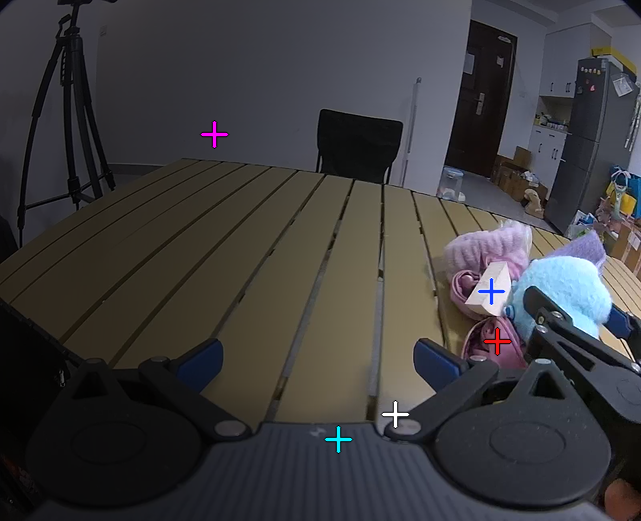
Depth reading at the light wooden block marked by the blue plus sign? 207 millimeters.
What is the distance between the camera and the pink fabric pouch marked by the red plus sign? 190 millimeters.
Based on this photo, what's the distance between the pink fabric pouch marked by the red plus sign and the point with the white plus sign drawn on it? 94 millimeters.
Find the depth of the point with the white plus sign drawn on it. 170 millimeters.
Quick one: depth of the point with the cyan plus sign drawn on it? 56 millimeters.
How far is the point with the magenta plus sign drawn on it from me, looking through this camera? 1767 millimeters.
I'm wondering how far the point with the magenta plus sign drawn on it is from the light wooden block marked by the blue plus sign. 1990 millimeters.
